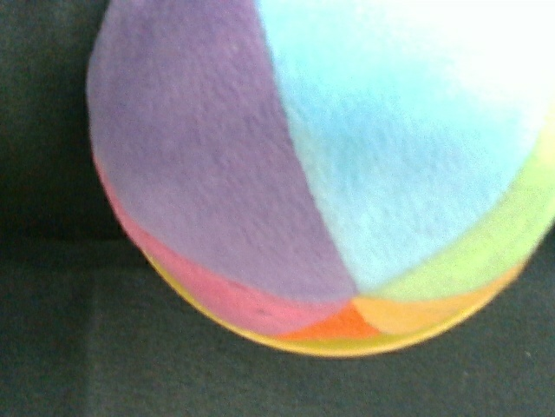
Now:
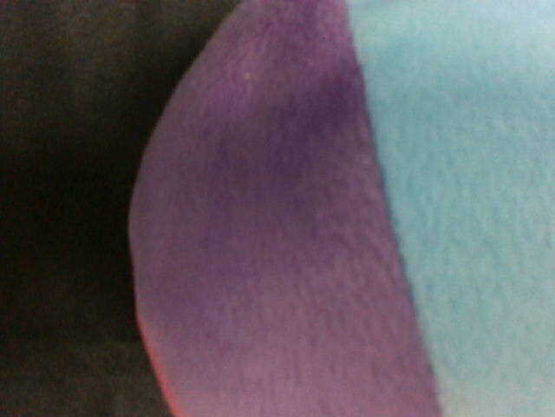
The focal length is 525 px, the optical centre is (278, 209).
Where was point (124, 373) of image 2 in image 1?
[99, 267]
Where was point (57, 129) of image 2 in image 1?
[40, 50]
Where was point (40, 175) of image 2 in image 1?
[24, 90]
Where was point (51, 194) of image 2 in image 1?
[34, 107]
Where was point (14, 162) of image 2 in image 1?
[1, 79]
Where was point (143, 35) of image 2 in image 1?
out of view
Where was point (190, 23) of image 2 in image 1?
out of view
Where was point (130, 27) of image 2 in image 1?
out of view
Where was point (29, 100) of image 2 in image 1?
[15, 24]
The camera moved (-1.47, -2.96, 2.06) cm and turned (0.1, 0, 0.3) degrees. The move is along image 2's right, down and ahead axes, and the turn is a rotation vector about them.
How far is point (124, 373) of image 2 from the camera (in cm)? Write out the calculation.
Match in image 1: (99, 267)
Lens distortion: small
Corrected for the turn = (99, 267) rotated by (-0.1, 0, -0.3) degrees = (99, 269)
Disparity in y = 269 - 373 = -104 px
Pixels from centre = 269 - 209 = 60 px
Depth = (focal length × move down - pixels from centre × move ahead) / disparity = (525 × (-2.96) - 60 × 2.06) / (-104) = (-1554 - 123.6) / (-104) = -1677.6 / (-104) = 16.1 cm
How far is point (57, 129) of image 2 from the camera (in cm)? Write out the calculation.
Match in image 1: (40, 50)
Lens distortion: small
Corrected for the turn = (40, 50) rotated by (-0.1, 0, -0.3) degrees = (39, 52)
Disparity in y = 52 - 129 = -77 px
Pixels from centre = 52 - 209 = -157 px
Depth = (focal length × move down - pixels from centre × move ahead) / disparity = (525 × (-2.96) - (-157) × 2.06) / (-77) = (-1554 - (-323.42)) / (-77) = -1230.58 / (-77) = 16.0 cm
